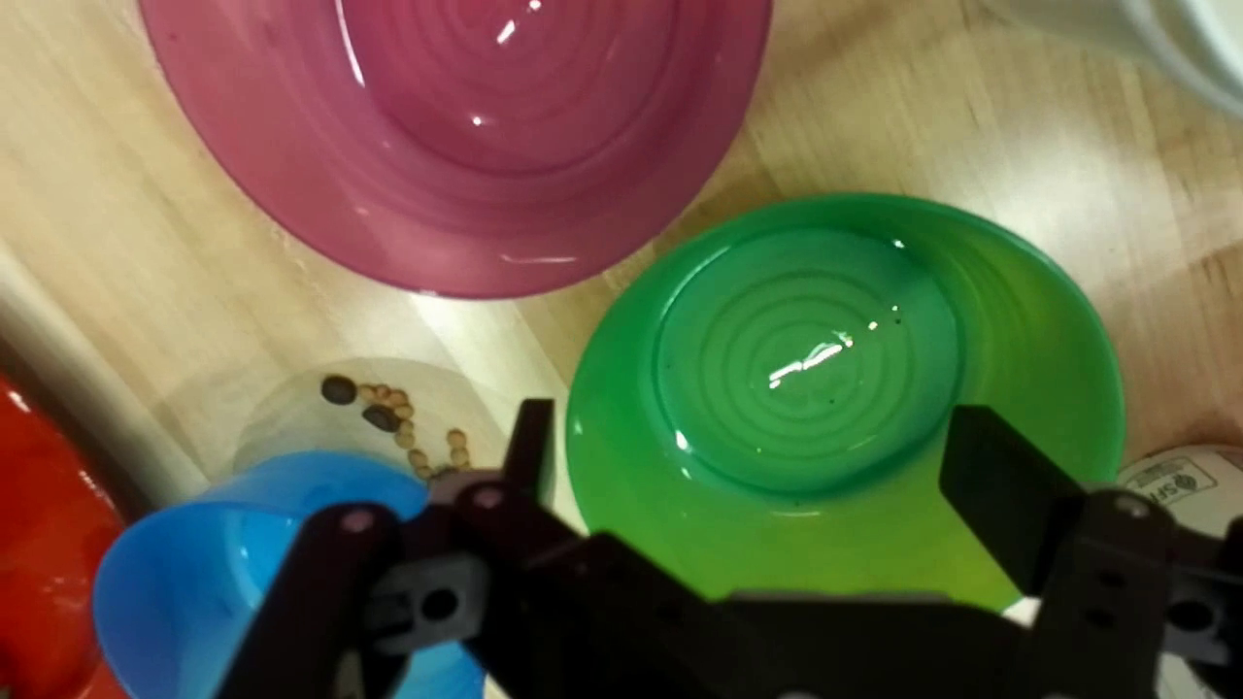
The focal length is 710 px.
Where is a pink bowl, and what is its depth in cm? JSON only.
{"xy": [486, 223], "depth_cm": 17.5}
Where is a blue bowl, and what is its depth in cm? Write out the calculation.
Pixel: (184, 573)
Edge pixels: (110, 665), (347, 455)
Apparent size = sqrt((347 - 110)^2 + (665 - 455)^2) = 317 px
Real size ≈ 9.4 cm
Depth = focal length * real size / apparent size = 710 * 9.4 / 317 = 21.1 cm
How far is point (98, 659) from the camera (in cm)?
27.2
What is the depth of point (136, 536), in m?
0.190
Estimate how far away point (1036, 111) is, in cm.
16.7
